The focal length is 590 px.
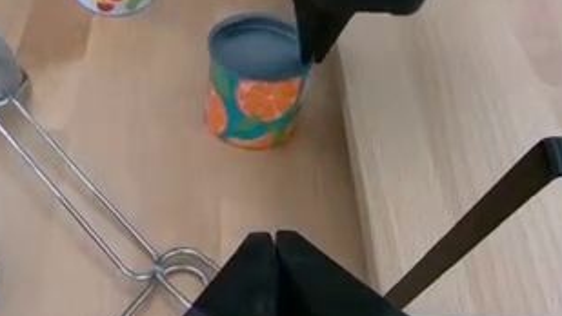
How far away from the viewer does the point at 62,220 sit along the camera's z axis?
1.033ft

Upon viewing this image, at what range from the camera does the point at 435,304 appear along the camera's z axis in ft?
0.886

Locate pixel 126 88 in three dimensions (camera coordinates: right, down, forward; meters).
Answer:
(-0.105, -0.048, 0.391)

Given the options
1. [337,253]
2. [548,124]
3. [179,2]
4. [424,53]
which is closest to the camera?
[337,253]

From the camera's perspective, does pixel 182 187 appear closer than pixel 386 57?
Yes

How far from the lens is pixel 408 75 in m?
0.373

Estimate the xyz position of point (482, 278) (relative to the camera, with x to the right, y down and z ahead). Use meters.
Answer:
(0.092, 0.056, 0.284)

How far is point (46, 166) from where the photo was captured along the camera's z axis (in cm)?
33.7

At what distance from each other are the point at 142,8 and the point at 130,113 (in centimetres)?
11.5

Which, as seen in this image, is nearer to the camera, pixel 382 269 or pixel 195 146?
pixel 382 269

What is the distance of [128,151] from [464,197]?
0.193 meters

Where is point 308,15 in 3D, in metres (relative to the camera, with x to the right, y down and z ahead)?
(0.014, -0.077, 0.319)

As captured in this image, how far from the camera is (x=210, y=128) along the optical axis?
1.240ft

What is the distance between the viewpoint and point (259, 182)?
35.5cm

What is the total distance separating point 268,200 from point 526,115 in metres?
0.161

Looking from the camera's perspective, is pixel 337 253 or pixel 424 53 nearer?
pixel 337 253

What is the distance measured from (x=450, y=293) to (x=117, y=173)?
19.3 centimetres

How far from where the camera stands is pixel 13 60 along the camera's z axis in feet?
1.198

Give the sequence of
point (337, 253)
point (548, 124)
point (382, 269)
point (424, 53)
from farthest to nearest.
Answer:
point (424, 53)
point (548, 124)
point (337, 253)
point (382, 269)

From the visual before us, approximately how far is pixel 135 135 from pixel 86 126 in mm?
32

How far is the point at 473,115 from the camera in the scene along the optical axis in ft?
1.173

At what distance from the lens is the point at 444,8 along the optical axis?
0.427 m

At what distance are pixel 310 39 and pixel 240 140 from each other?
0.076 m
